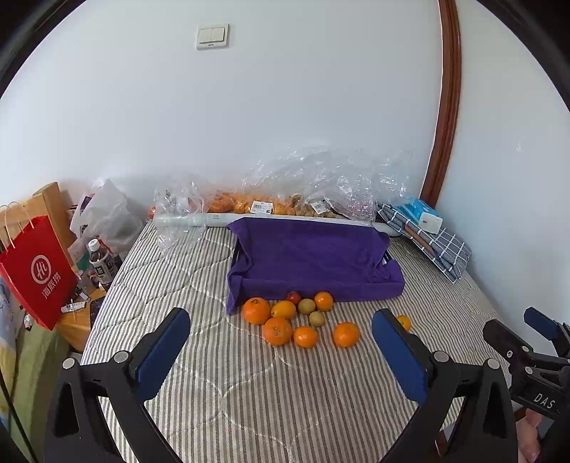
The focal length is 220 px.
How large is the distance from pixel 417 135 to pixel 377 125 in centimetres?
17.9

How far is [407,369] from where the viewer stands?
67 mm

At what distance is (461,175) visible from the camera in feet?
1.784

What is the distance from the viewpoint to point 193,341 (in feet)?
0.938

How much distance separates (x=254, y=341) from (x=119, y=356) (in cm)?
25.9

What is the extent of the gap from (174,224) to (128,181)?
1.089ft

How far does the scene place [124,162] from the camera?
531mm

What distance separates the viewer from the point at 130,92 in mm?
408

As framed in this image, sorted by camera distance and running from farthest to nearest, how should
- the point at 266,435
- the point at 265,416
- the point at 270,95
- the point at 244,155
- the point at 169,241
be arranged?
the point at 244,155 > the point at 270,95 > the point at 169,241 > the point at 265,416 > the point at 266,435

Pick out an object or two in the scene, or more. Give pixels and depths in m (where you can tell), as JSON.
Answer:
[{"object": "red paper bag", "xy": [37, 270]}, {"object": "purple towel", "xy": [312, 259], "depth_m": 0.448}, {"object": "small red fruit", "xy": [294, 296], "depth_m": 0.348}]

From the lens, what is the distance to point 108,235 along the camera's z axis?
48.3cm

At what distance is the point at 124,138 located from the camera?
48.8 centimetres

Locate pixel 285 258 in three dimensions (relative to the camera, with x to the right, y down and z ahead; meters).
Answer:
(0.009, 0.024, 0.449)

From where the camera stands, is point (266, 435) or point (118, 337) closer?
point (266, 435)

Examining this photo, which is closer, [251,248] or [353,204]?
[251,248]

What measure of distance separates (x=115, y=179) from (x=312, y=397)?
796 millimetres

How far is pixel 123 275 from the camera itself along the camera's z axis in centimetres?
36.8

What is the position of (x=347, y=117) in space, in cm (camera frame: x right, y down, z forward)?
(20.0, -39.0, 55.6)
